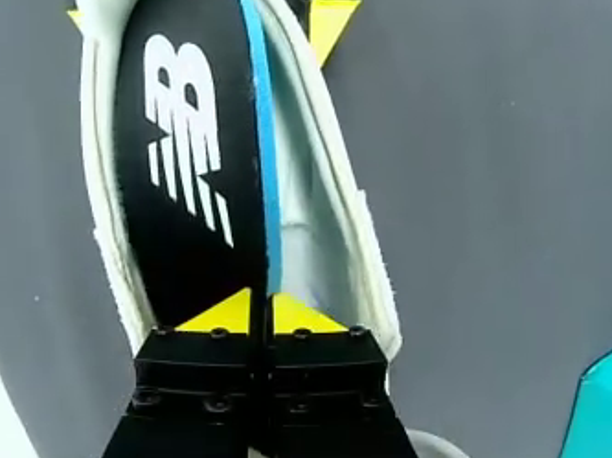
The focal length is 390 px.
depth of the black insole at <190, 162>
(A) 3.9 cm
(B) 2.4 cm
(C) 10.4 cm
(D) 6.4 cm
(C)
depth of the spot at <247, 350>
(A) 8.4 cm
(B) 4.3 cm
(A)
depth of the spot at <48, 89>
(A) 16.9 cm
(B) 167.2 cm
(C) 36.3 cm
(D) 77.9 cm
(A)
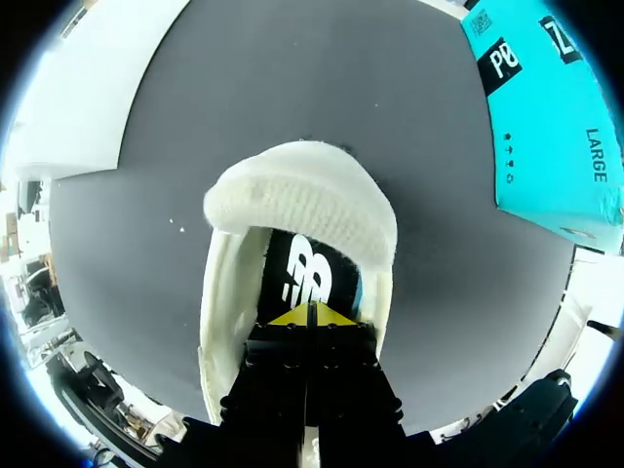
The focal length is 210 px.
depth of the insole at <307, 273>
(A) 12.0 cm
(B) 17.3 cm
(A)
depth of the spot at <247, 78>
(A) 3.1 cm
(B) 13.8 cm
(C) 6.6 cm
(B)
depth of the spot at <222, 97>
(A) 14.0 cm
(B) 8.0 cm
(A)
